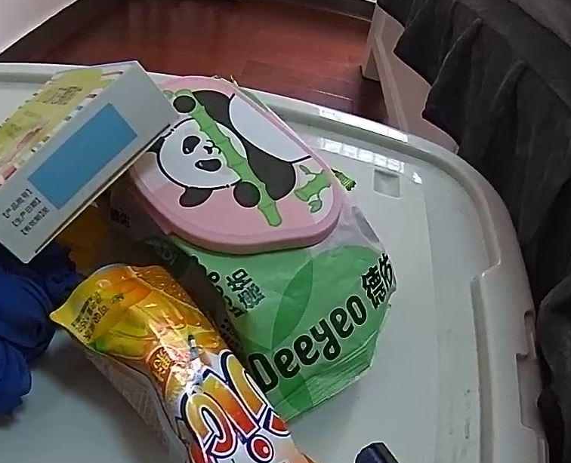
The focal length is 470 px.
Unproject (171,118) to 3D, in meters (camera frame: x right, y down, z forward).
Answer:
(-0.042, -0.046, 0.176)

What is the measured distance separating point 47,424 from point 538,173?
1.141 feet

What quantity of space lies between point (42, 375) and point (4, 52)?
3.810ft

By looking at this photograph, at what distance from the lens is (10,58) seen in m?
1.033

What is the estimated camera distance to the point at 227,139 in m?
0.202

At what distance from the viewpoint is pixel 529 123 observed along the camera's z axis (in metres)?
0.333

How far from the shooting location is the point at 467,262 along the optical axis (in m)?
0.295

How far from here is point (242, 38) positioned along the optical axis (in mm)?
1465

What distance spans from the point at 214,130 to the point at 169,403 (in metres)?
0.121

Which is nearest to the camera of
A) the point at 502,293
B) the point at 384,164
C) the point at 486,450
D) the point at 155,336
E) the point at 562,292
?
the point at 155,336

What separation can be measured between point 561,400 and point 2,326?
269mm

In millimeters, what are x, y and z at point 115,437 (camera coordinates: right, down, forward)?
(-67, 83, 166)

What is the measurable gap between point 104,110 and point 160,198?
0.044 m

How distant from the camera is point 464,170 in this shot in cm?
36.3

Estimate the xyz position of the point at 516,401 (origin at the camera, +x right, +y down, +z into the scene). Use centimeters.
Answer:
(12.9, 8.0, 21.6)

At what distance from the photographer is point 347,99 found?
125.9cm

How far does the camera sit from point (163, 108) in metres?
0.173

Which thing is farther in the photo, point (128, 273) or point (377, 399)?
point (377, 399)

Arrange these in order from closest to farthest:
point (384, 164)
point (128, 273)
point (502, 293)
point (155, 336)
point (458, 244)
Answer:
1. point (155, 336)
2. point (128, 273)
3. point (502, 293)
4. point (458, 244)
5. point (384, 164)

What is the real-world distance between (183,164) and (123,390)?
0.317 feet

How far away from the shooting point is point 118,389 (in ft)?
0.546

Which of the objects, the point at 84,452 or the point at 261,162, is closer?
the point at 84,452

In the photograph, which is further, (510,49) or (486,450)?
(510,49)
